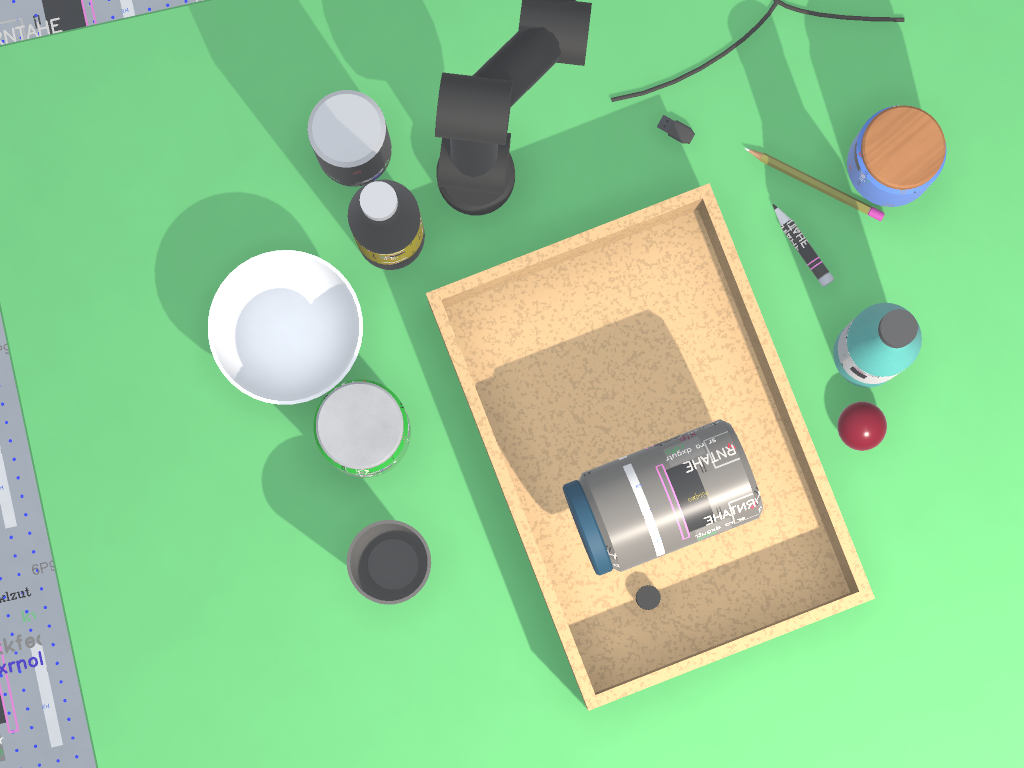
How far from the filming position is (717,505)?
2.584 m

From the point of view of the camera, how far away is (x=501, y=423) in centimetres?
271.2

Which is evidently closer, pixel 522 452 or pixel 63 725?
pixel 522 452

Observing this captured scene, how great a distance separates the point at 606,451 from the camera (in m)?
2.710

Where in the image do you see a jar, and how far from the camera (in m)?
(664,498), 2.579 m

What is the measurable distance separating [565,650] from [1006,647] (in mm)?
391

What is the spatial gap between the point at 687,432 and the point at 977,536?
0.287 metres

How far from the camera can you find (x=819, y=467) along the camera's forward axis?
8.649 ft

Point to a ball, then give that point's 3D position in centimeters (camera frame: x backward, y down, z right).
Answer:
(862, 426), at (-267.1, 3.7, 30.1)

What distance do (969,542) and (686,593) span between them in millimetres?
251

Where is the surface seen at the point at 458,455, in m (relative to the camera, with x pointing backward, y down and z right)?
(-2.713, 0.062, -0.047)

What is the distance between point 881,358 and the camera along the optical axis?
8.374ft

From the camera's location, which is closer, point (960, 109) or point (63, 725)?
point (960, 109)

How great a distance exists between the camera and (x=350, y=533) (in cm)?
270.8

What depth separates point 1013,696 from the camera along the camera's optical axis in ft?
8.841

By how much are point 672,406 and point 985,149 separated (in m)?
0.357

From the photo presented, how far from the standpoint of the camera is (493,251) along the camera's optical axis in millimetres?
2727

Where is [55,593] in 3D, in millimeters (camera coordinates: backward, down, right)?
(-3413, 230, -501)
